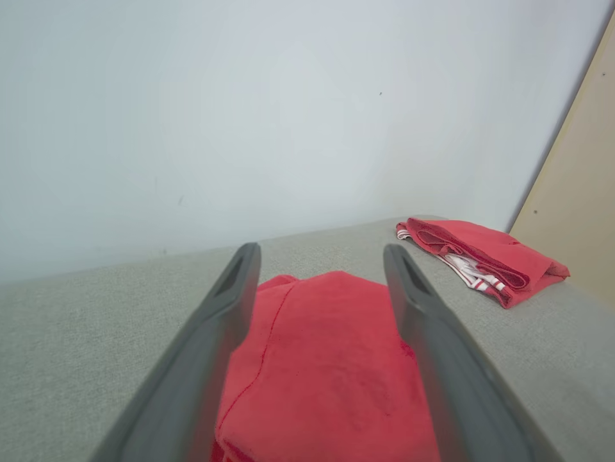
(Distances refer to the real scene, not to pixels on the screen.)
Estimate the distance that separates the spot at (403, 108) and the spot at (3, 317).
I'd say 72.2 cm.

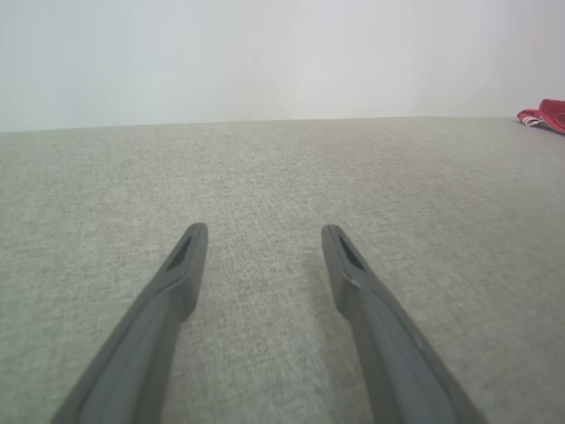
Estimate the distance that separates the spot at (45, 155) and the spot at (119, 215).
I'd say 9.3 cm.

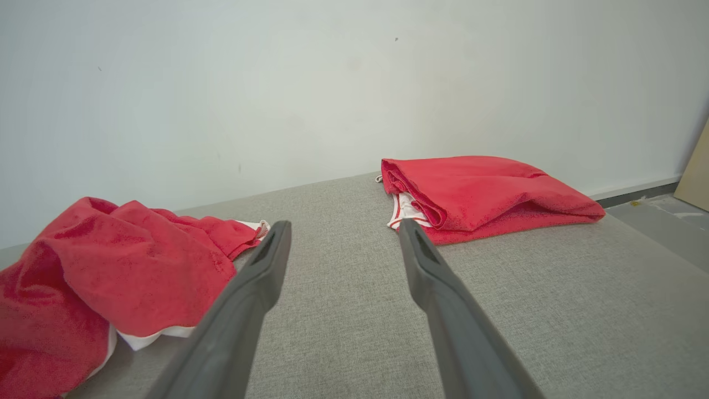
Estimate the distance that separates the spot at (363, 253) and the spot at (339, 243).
I'd say 3.3 cm.

